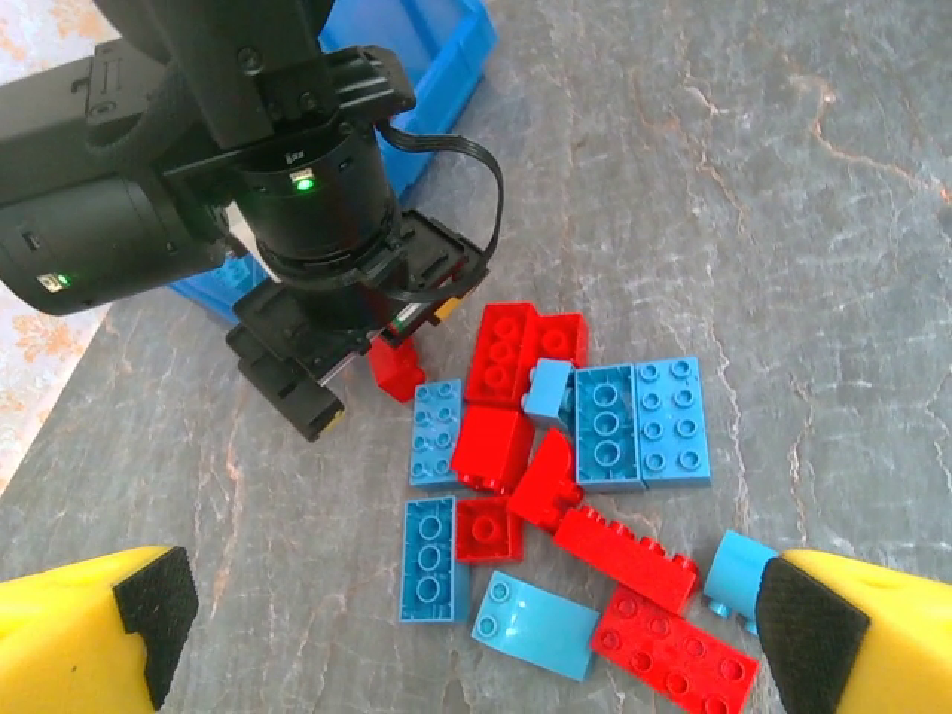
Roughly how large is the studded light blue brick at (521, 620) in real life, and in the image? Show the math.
Real span ≈ 5.4 cm
Edge pixels: (482, 604), (589, 648)
Apparent span = √((589 − 482)² + (648 − 604)²) = 116 px
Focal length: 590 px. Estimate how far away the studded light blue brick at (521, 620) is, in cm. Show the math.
Depth = focal length × real span / apparent span = 590 × 5.4 / 116 = 27.5 cm
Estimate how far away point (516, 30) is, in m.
0.52
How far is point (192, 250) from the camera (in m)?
0.20
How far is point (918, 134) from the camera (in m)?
0.32
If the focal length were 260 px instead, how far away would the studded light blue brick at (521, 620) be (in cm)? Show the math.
Depth = focal length × real span / apparent span = 260 × 5.4 / 116 = 12.1 cm
